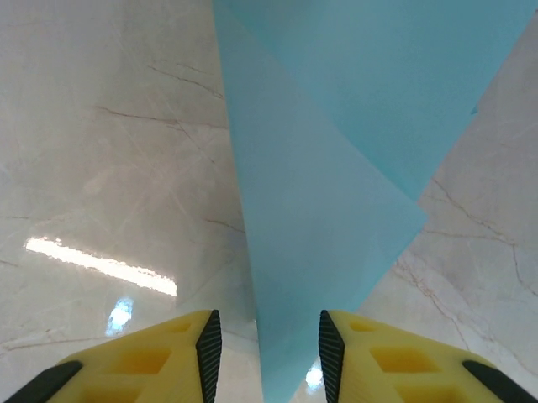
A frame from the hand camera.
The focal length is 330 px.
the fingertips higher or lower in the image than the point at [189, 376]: higher
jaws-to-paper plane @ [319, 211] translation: 18 mm right; 17 mm up; 38 mm forward
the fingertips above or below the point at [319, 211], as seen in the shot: below
